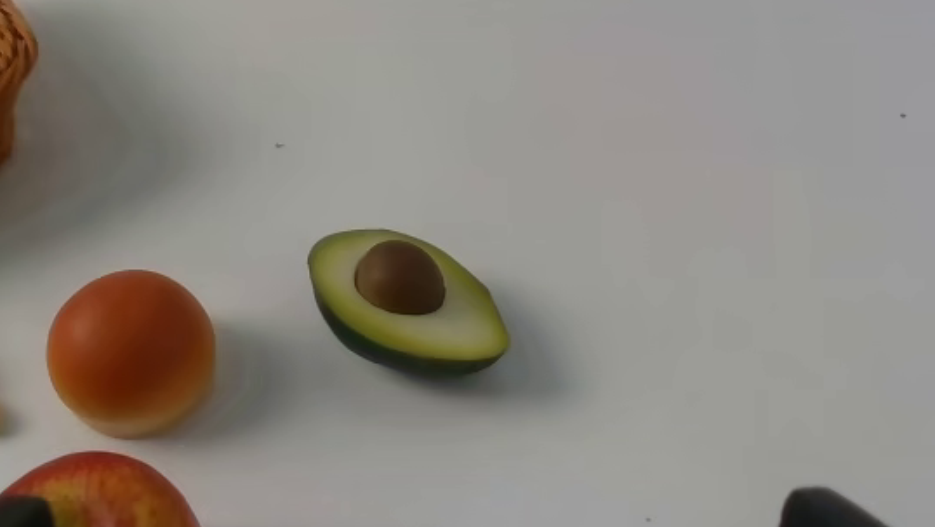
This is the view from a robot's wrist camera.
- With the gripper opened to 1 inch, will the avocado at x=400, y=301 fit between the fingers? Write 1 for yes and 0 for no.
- 0
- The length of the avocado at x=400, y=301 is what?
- It's 3.4 inches long.
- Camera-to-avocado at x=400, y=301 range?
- The avocado at x=400, y=301 sits about 16.7 inches away.
